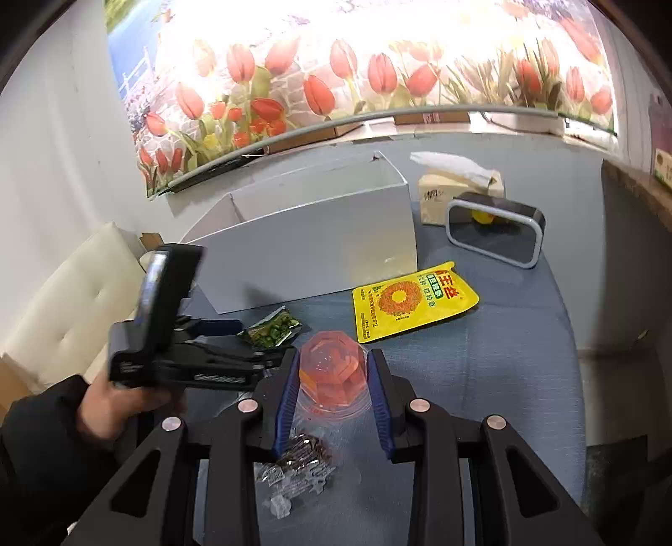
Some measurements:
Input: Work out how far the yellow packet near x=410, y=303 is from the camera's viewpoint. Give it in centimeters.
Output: Looks like 25.5 cm.
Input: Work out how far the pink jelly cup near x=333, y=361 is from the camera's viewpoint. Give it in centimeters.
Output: Looks like 11.9 cm.
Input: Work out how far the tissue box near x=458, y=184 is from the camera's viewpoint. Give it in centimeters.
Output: Looks like 31.7 cm.
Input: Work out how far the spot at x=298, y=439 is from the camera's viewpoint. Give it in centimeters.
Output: Looks like 18.4 cm.
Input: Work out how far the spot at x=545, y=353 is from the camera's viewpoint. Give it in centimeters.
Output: Looks like 17.4 cm.
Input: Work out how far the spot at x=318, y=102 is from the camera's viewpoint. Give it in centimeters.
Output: Looks like 45.2 cm.
